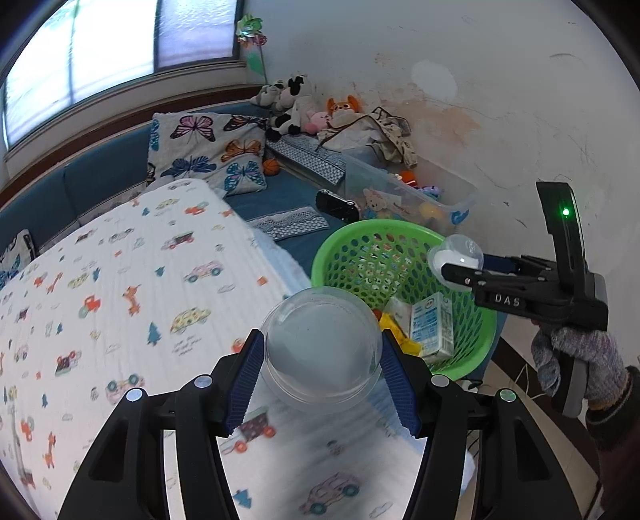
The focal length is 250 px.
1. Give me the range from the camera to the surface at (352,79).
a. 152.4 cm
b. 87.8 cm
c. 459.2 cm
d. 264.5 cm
b
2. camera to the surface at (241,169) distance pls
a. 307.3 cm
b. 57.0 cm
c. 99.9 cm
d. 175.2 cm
c
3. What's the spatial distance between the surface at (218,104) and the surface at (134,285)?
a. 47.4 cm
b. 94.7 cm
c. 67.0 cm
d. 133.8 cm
d
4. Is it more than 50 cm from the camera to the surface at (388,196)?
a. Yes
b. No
a
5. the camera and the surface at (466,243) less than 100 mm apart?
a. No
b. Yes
a
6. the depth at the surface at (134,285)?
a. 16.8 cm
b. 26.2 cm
b
